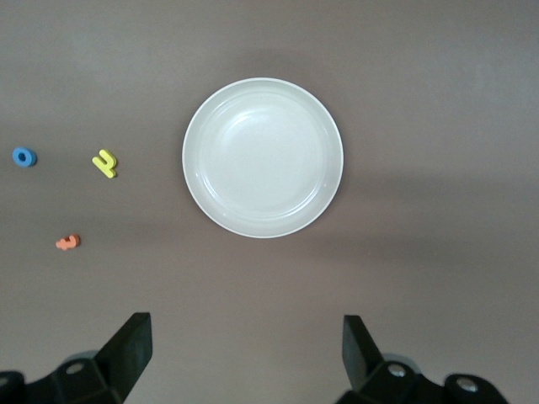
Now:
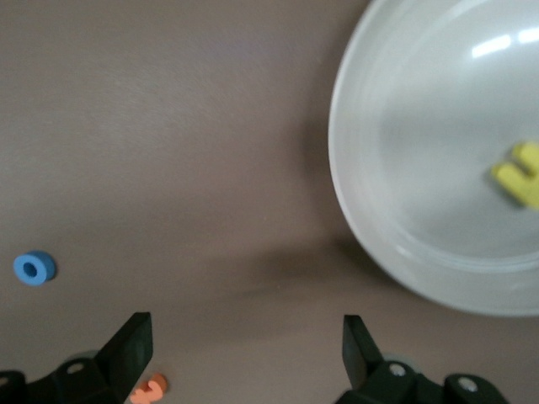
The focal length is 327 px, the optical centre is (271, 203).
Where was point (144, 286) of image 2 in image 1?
[83, 184]
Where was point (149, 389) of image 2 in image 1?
[69, 240]
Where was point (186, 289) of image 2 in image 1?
[105, 191]
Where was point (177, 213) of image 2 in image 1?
[112, 152]
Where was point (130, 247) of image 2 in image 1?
[82, 162]
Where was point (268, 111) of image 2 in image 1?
[167, 119]
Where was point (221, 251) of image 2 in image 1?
[129, 176]
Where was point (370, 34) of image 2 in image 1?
[210, 105]
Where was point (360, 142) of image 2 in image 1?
[199, 145]
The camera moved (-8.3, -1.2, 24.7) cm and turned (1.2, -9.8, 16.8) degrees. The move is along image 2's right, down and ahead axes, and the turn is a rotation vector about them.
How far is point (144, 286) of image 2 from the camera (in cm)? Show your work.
Match in image 1: (83, 184)
Lens distortion: small
With the camera's turn undone = (83, 184) rotated by (-1.2, 9.8, -16.8) degrees = (154, 235)
Disparity in y = 235 − 286 = -51 px
Pixels from centre = 235 − 203 = 32 px
Depth = (focal length × move down − pixels from centre × move ahead) ÷ disparity = (327 × (-1.2) − 32 × 24.7) ÷ (-51) = (-392.4 − 790.4) ÷ (-51) = -1182.8 ÷ (-51) = 23.2 cm
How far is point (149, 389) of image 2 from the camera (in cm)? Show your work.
Match in image 1: (69, 240)
Lens distortion: small
With the camera's turn undone = (69, 240) rotated by (-1.2, 9.8, -16.8) degrees = (156, 288)
Disparity in y = 288 − 389 = -101 px
Pixels from centre = 288 − 203 = 85 px
Depth = (focal length × move down − pixels from centre × move ahead) ÷ disparity = (327 × (-1.2) − 85 × 24.7) ÷ (-101) = (-392.4 − 2099.5) ÷ (-101) = -2491.9 ÷ (-101) = 24.7 cm
